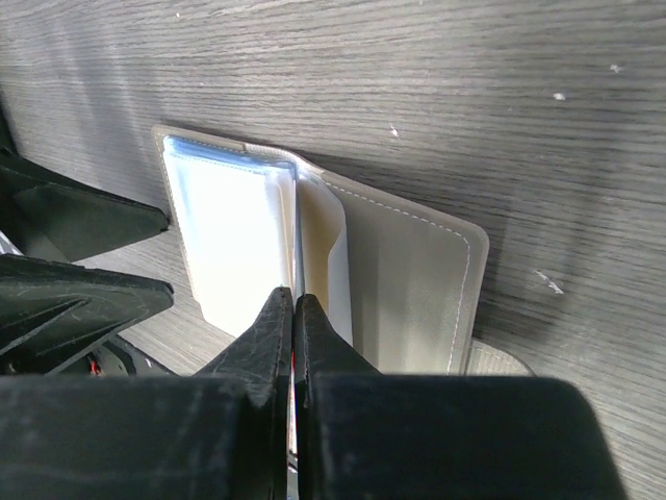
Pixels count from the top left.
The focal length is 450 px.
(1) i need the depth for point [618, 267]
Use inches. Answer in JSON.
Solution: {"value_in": 4.6}
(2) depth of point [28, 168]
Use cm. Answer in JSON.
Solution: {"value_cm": 20.5}
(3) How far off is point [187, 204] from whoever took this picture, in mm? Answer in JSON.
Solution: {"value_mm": 201}
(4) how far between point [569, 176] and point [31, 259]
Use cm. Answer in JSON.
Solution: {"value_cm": 18.5}
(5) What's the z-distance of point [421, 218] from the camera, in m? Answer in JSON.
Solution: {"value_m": 0.144}
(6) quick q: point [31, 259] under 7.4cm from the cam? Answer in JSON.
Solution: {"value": false}
